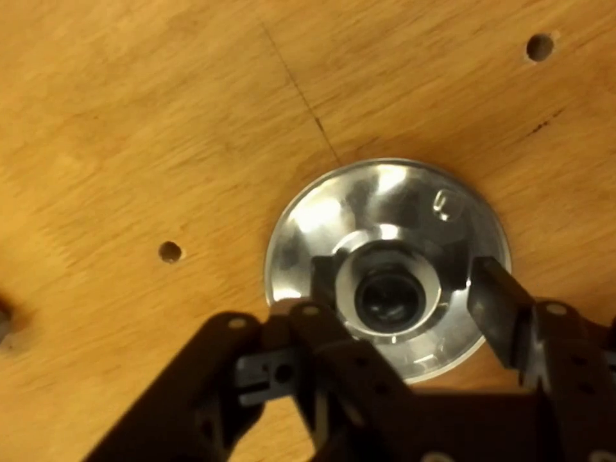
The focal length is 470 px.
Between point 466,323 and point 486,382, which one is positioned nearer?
point 466,323

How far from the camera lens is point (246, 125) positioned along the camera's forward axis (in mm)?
178

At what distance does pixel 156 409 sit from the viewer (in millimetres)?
89

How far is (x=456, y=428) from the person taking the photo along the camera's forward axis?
8.0cm

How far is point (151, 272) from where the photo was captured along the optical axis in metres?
0.200

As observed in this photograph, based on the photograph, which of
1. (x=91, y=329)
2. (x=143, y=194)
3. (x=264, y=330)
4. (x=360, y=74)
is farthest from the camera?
(x=91, y=329)

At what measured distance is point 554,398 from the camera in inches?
3.25

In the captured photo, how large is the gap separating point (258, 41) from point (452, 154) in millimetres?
82

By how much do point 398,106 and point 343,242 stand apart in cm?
5.4

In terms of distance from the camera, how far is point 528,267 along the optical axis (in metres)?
0.184

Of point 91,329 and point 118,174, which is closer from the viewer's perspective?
point 118,174

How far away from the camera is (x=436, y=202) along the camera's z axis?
0.169m

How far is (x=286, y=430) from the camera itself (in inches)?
8.56

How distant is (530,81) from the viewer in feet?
0.539

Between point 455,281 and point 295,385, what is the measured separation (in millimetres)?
83

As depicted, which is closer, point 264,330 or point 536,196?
point 264,330

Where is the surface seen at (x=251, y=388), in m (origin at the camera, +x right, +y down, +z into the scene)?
(-0.014, 0.038, 0.115)

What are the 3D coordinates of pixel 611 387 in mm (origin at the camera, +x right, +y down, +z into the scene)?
(57, 29, 87)

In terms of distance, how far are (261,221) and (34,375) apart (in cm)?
13.3

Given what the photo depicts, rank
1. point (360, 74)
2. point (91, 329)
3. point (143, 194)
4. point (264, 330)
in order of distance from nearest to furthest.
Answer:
point (264, 330), point (360, 74), point (143, 194), point (91, 329)

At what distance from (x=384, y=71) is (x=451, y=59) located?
0.024m

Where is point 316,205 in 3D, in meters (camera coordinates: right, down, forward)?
(0.003, -0.009, 0.175)

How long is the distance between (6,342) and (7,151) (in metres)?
0.088
